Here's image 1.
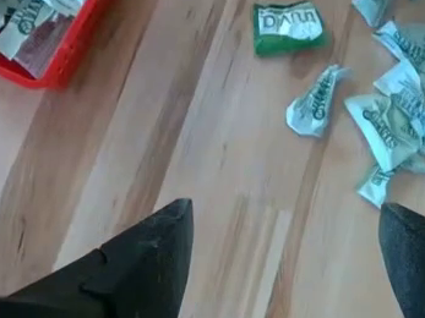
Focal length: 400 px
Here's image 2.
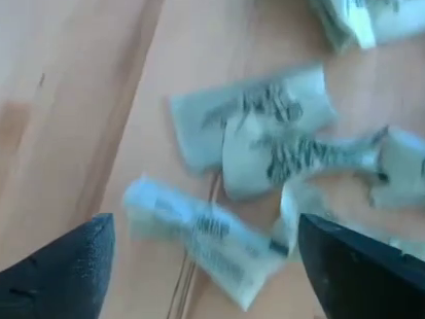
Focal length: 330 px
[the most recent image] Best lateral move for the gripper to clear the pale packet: left.
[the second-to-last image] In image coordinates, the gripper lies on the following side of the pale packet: right.
